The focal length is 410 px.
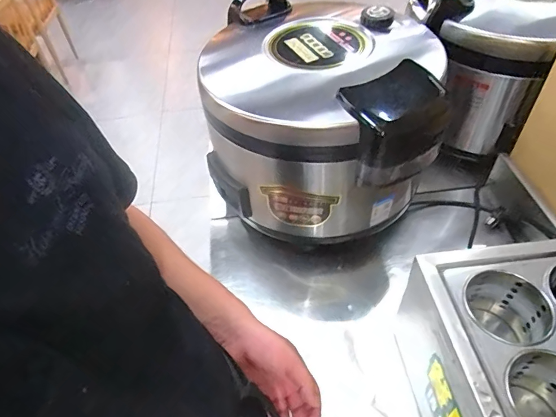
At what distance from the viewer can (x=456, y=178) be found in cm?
98.8

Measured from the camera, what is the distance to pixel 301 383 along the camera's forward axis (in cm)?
47.9

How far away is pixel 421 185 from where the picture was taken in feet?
3.15

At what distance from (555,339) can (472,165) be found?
568 mm

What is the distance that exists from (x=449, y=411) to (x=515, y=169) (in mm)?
575

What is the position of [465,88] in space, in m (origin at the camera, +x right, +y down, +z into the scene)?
(0.398, -0.256, 0.885)

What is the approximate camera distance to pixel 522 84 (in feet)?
2.70

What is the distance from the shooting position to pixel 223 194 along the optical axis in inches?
33.22

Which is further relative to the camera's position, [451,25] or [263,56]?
[451,25]

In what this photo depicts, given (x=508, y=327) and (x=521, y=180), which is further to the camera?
(x=521, y=180)

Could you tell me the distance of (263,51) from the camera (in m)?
0.76

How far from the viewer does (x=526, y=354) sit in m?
0.51

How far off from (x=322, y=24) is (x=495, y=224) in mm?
550

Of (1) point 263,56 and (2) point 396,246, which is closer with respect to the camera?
(1) point 263,56

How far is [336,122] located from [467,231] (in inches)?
18.19

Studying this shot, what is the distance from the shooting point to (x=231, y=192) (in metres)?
0.81

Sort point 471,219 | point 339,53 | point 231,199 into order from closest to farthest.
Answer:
point 339,53 → point 231,199 → point 471,219

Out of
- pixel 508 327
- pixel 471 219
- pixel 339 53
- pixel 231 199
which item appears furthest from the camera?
pixel 471 219

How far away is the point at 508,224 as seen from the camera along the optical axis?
34.11 inches

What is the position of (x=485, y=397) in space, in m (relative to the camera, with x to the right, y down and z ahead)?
(0.218, 0.199, 0.444)

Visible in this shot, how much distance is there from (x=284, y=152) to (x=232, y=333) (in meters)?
0.30

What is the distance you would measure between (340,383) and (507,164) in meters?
0.60

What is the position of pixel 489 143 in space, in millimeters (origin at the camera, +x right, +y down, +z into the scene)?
(474, -147, 936)
